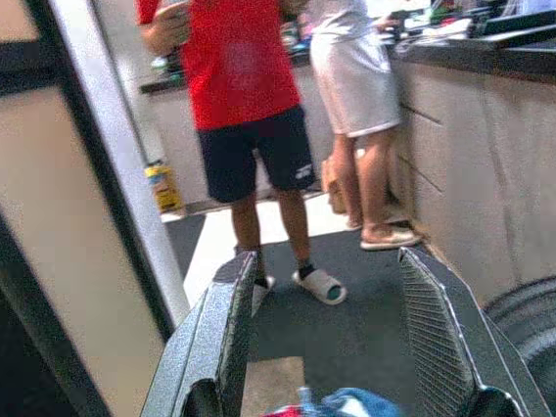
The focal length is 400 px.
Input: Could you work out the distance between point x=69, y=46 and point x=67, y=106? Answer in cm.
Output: 13.7
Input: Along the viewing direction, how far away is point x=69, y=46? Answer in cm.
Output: 90.4
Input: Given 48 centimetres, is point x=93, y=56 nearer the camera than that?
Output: no
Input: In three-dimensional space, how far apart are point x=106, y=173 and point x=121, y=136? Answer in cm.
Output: 14.4
